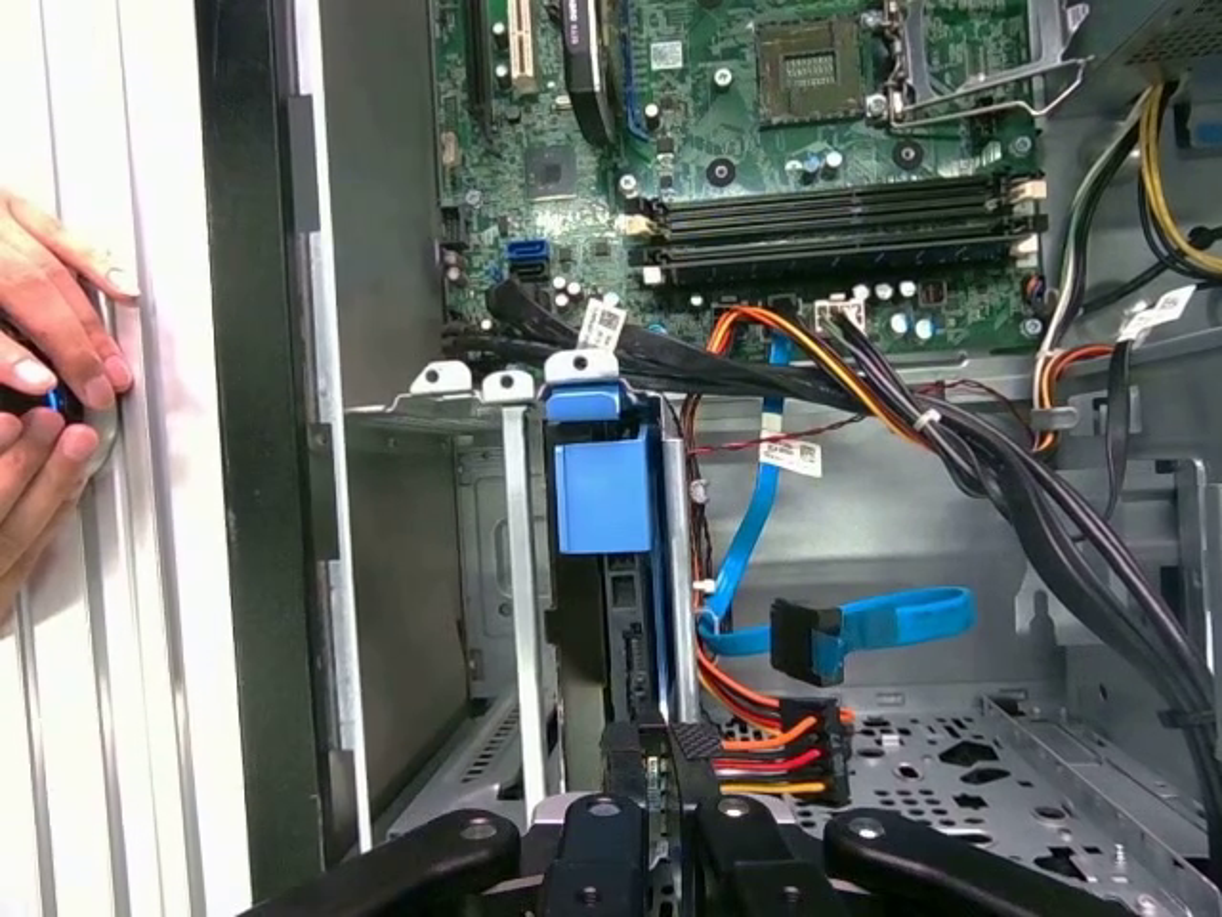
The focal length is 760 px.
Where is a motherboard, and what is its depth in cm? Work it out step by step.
Position in the image: (680, 161)
Edge pixels: (440, 176), (1037, 176)
Apparent size = 1037 - 440 = 597 px
Physical size: about 24.2 cm
Depth = focal length * physical size / apparent size = 760 * 24.2 / 597 = 30.8 cm
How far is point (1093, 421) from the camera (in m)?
0.263
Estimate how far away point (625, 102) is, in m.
0.303
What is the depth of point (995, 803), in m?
0.236
